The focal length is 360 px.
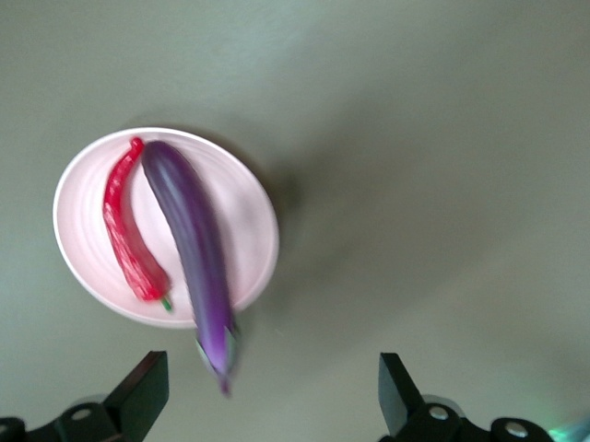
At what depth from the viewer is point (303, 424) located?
46.9 centimetres

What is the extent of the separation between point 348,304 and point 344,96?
0.219 m

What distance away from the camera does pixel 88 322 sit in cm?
39.2

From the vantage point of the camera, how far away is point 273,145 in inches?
12.77

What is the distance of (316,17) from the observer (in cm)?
28.4

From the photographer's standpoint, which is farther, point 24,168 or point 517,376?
point 517,376

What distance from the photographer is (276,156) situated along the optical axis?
328 mm

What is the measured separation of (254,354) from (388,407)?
309mm

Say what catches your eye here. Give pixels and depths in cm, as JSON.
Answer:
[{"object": "pink plate", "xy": [84, 193], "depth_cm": 32.4}, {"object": "red chili pepper", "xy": [127, 231], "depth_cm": 33.4}, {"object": "purple eggplant", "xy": [194, 250], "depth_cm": 31.3}]

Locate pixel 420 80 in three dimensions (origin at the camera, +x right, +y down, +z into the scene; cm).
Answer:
(10.6, -12.5, 30.7)

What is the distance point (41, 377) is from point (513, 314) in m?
0.558

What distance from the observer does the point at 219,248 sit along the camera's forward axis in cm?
32.8

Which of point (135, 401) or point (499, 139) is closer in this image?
point (135, 401)

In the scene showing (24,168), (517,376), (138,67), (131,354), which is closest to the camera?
(138,67)

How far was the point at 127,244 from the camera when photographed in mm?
335

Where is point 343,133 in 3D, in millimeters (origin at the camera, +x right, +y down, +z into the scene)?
(41, -82, 322)

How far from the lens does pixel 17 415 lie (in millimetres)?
439

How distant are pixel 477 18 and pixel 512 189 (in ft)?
0.525
